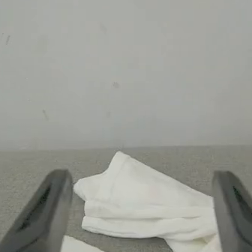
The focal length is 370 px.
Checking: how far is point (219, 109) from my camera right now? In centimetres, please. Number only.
57.4
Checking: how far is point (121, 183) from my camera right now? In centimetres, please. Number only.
35.8
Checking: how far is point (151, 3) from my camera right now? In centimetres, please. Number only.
50.8
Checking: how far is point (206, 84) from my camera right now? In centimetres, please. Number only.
55.5
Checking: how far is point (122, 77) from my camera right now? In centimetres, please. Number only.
56.9
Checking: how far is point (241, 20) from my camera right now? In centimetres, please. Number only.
50.2
